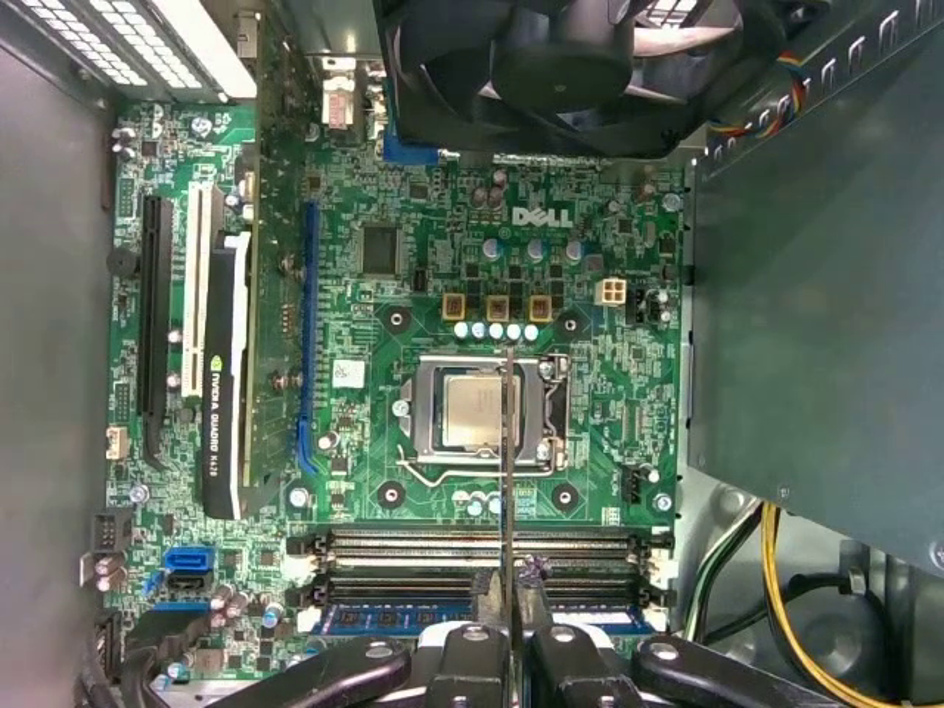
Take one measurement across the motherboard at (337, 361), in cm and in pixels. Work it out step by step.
Real size: about 24.4 cm
Opposite edges: (109, 349), (678, 380)
Size in pixels = sqrt((678 - 109)^2 + (380 - 349)^2) = 570 px
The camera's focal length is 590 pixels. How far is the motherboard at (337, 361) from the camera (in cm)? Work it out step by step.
Depth = focal length * real size / size in pixels = 590 * 24.4 / 570 = 25.3 cm
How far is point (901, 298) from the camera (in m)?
0.145
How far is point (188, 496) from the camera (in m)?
0.245
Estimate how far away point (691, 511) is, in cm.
26.9
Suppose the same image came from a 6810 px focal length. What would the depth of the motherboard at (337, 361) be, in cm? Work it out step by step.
Depth = focal length * real size / size in pixels = 6810 * 24.4 / 570 = 291.5 cm
